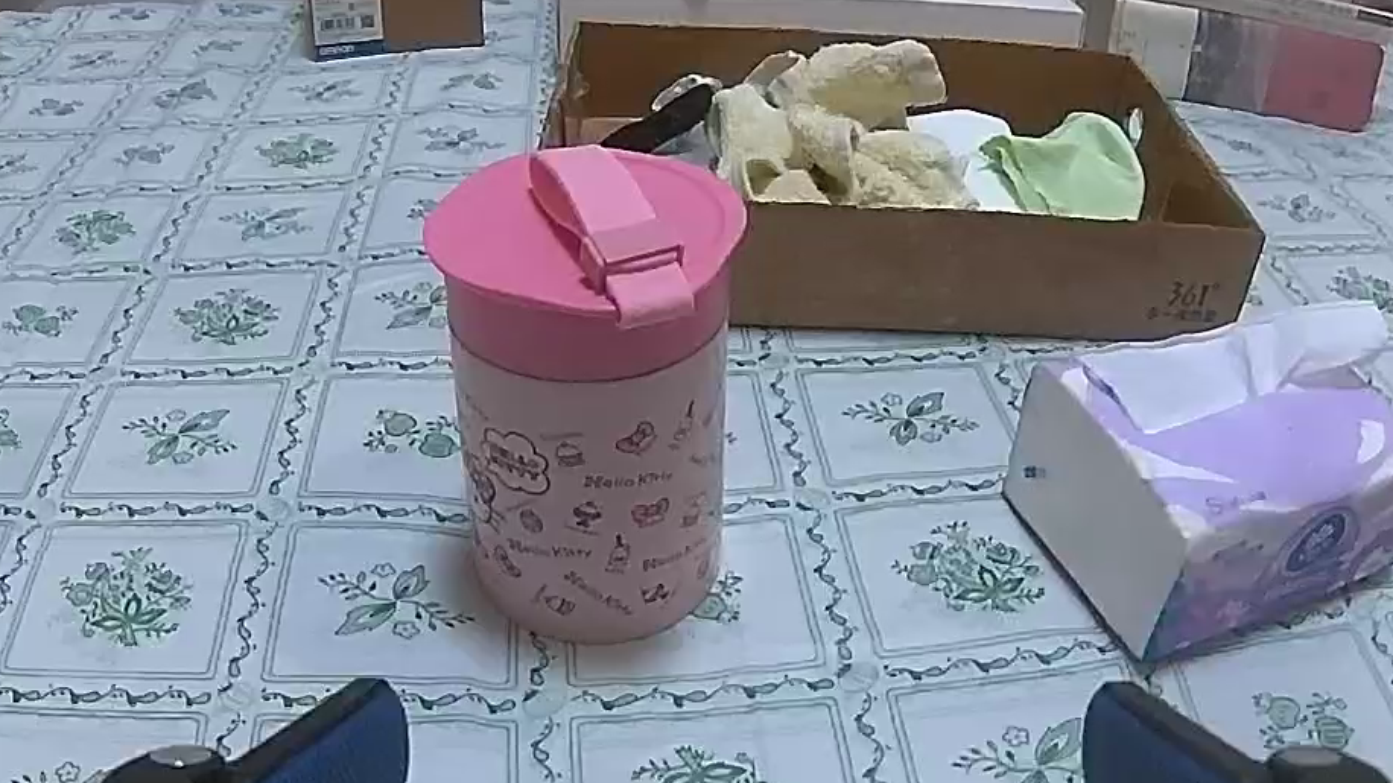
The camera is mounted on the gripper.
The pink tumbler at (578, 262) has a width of 7.8 centimeters.
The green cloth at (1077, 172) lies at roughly 55.5 centimeters from the camera.
